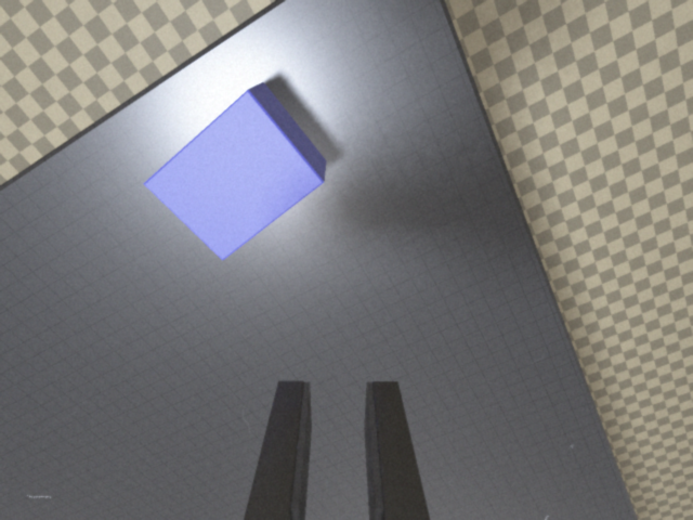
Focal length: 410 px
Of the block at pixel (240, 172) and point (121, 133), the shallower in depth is the block at pixel (240, 172).
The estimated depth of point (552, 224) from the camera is 34.1 in.
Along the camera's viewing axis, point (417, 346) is 8.0 in out.
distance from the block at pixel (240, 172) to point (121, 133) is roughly 2.3 in
